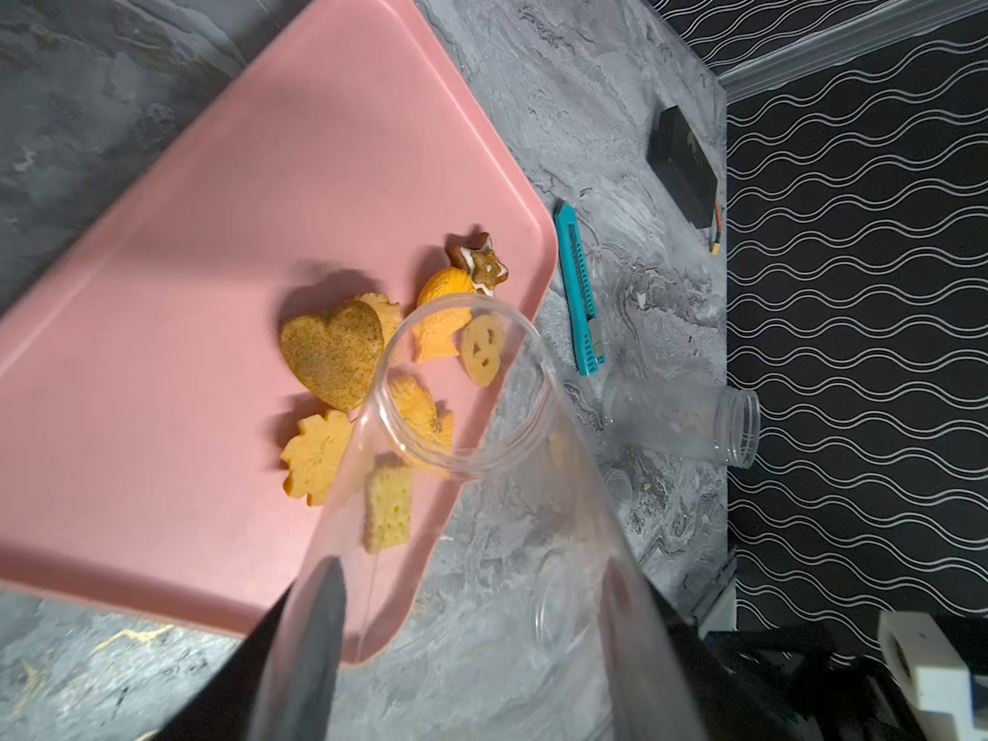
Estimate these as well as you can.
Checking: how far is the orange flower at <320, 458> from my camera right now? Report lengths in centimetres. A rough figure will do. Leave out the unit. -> 21
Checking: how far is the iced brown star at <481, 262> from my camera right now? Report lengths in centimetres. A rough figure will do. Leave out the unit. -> 27
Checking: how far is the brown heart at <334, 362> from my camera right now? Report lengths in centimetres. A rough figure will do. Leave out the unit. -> 20
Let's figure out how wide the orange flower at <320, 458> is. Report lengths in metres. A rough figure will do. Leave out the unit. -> 0.03
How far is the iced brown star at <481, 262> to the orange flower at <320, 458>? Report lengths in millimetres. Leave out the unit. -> 148
